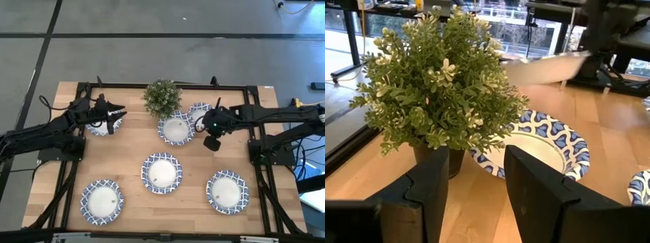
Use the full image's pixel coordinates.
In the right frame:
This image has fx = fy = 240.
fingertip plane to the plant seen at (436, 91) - 13.0 cm.
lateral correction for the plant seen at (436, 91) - 3.0 cm to the left.
